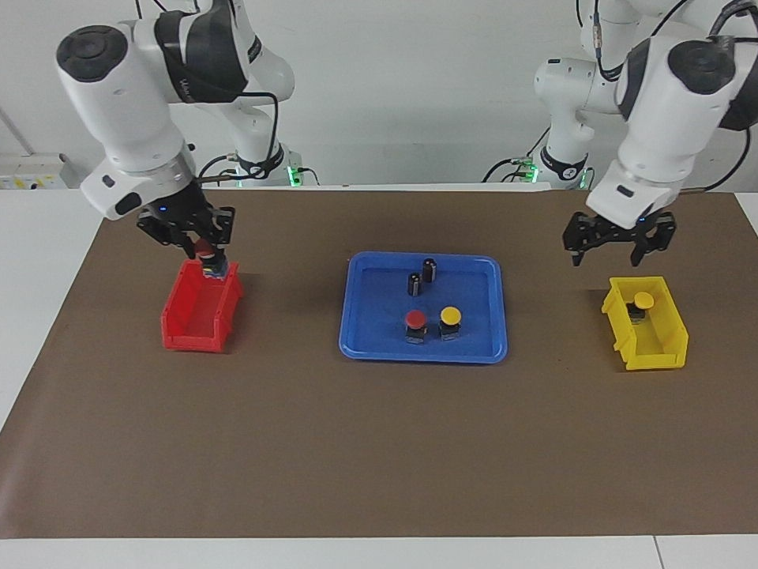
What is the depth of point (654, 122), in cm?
52.4
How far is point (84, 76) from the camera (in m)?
0.472
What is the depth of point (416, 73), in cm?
165.9
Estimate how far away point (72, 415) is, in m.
0.888
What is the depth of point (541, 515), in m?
0.803
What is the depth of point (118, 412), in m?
0.894
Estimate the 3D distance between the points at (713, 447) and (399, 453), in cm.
56.9
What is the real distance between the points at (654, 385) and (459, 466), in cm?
41.8
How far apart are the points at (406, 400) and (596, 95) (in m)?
0.817
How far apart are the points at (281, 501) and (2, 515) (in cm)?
44.7
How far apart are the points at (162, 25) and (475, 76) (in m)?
1.304
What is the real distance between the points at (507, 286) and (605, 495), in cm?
44.7
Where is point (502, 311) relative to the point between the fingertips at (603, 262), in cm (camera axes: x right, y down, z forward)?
-11.9, 9.2, 23.0
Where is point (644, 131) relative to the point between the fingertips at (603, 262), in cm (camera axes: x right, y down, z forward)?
-4.8, -13.6, -23.8
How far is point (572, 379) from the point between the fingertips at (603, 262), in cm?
27.9
